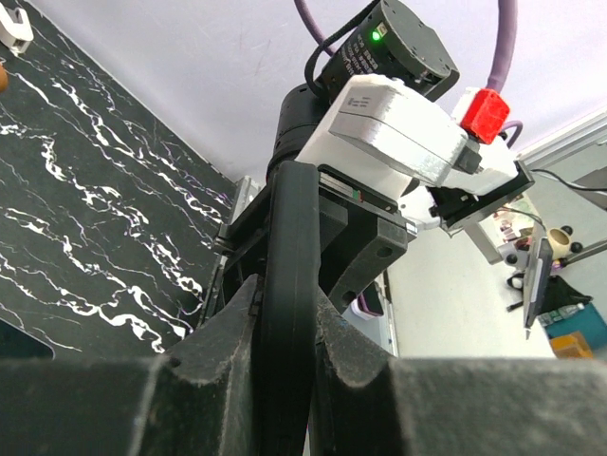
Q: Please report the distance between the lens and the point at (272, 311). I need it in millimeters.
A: roughly 96mm
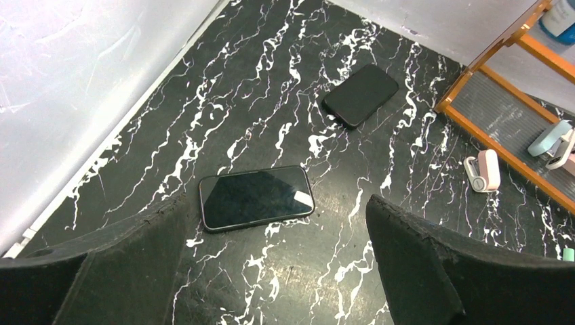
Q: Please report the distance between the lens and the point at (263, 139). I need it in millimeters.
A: roughly 443mm
